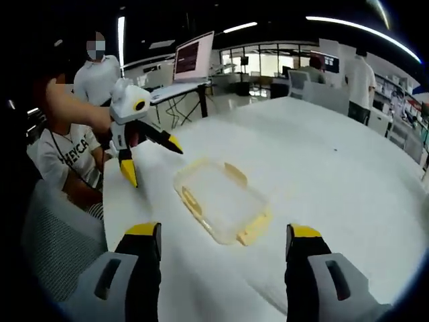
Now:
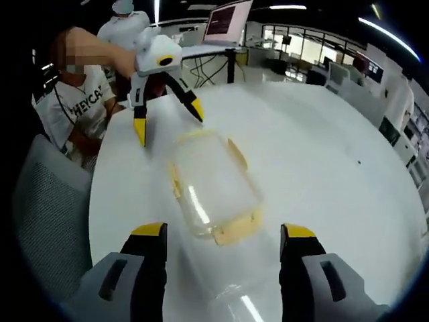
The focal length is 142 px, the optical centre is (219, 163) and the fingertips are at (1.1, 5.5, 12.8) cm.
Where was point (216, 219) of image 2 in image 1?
[236, 226]
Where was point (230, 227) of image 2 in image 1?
[251, 226]
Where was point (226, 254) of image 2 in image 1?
[254, 250]
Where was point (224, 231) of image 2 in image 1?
[246, 231]
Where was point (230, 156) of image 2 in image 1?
[229, 177]
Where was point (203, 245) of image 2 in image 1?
[233, 249]
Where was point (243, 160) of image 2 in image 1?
[243, 176]
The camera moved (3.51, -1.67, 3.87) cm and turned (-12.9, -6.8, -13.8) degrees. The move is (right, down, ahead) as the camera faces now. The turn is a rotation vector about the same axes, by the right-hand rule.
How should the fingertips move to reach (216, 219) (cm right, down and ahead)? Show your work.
Match in image 1: (236, 226)
Lens distortion: small
With the camera's turn undone = (236, 226) rotated by (12.9, 6.8, 13.8) degrees = (240, 196)
Shift in x = 240 - 216 = 24 px
Pixels from centre = 240 - 219 = 21 px
Depth = (focal length · move right - pixels from centre · move ahead) / shift = (142 · 3.51 - 21 · 3.87) / 24 = (498.42 - 81.27) / 24 = 417.15 / 24 = 17.4 cm
Right of the camera ≈ -0.5 cm
Down from the camera ≈ 7.3 cm
Offset = (right, down, depth) - fingertips = (-0.5, 7.3, 17.4) - (1.1, 5.5, 12.8) = (-1.6, 1.8, 4.6) cm
Would closing now pinch that exact spot? no
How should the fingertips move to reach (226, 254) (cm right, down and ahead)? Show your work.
Match in image 1: (254, 250)
Lens distortion: significant, but it mostly cancels in the depth
With the camera's turn undone = (254, 250) rotated by (12.9, 6.8, 13.8) degrees = (251, 220)
Shift in y = 220 - 254 = -34 px
Pixels from centre = 220 - 163 = 57 px
Depth = (focal length · move down - pixels from centre · move ahead) / shift = (142 · (-1.67) - 57 · 3.87) / (-34) = (-237.14 - 220.59) / (-34) = -457.73 / (-34) = 13.5 cm
Right of the camera ≈ 0.7 cm
Down from the camera ≈ 10.2 cm
Offset = (right, down, depth) - fingertips = (0.7, 10.2, 13.5) - (1.1, 5.5, 12.8) = (-0.4, 4.7, 0.7) cm
Would closing now pinch that exact spot? no
